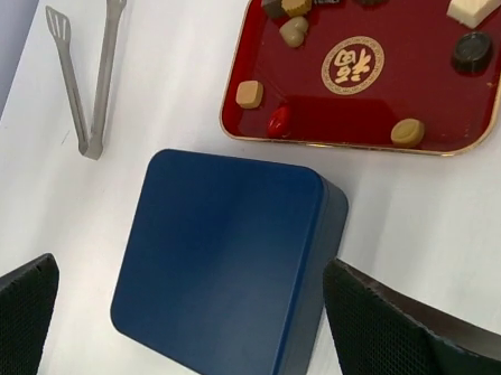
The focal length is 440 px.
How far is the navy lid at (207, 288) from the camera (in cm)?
36.8
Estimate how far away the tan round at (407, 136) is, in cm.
34.6
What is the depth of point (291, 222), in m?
0.335
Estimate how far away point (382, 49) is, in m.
0.380
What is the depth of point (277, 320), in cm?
32.8
